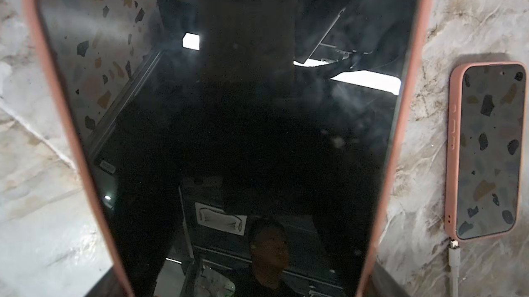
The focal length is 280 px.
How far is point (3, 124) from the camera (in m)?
0.17
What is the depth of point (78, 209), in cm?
18.8
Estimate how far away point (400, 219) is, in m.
0.24
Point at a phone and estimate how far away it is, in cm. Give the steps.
Location: (486, 86)
Opposite edges: (481, 237), (489, 62)
Apparent span = sqrt((489 - 481)^2 + (237 - 62)^2) = 175 px
Physical span: about 14.7 cm
Depth = focal length * physical span / apparent span = 280 * 14.7 / 175 = 23.5 cm
